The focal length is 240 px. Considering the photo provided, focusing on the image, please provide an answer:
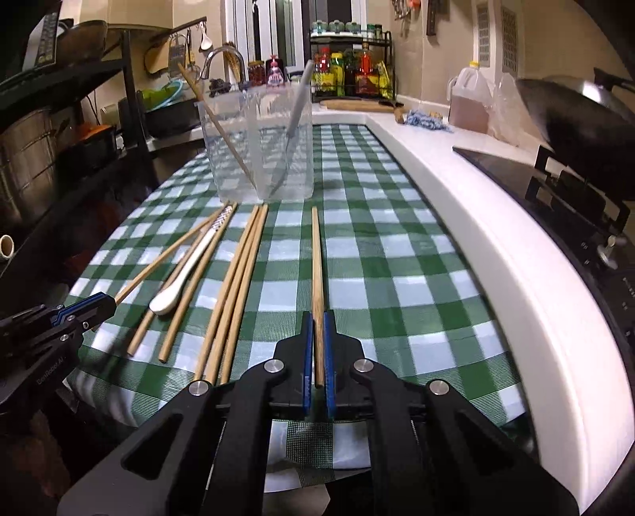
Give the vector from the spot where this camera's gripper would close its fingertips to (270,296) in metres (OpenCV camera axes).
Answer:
(-0.040, -0.006, 0.069)

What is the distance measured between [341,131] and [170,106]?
56.1cm

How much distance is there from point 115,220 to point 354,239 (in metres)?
0.88

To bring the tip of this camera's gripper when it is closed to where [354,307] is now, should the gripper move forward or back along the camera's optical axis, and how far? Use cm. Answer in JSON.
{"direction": "forward", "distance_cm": 5.8}

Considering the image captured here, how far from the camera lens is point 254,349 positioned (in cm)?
16.2

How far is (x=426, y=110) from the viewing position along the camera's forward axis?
2.301 ft

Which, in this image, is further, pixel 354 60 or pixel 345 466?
pixel 354 60

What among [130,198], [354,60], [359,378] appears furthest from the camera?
[354,60]

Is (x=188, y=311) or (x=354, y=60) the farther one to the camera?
(x=354, y=60)

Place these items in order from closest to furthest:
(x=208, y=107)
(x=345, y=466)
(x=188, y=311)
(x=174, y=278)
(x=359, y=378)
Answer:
(x=359, y=378), (x=345, y=466), (x=188, y=311), (x=174, y=278), (x=208, y=107)

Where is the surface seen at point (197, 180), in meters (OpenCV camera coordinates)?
(-0.233, -0.154, 0.413)

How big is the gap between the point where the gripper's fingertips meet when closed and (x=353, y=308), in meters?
0.06

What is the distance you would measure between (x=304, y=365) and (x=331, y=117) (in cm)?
76.4

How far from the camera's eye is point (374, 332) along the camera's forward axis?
169mm

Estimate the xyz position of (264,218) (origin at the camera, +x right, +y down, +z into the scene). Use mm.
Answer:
(-64, -50, 284)

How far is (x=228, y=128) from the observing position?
261mm

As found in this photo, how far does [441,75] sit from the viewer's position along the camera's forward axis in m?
0.60

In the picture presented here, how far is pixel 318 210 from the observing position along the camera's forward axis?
29.6 cm

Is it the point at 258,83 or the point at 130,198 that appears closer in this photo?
the point at 130,198

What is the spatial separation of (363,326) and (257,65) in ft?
4.52

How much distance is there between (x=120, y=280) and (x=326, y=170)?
35.3 centimetres

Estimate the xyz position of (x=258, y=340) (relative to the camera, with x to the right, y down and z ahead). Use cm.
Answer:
(-4.3, 5.9, 16.8)

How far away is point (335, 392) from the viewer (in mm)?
70

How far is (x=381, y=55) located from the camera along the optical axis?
33.62 inches

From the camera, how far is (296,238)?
25.6 centimetres

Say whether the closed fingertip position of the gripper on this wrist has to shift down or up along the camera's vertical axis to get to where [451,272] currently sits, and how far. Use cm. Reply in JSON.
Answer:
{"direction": "up", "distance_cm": 2.5}

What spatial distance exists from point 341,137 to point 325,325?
1.983 feet
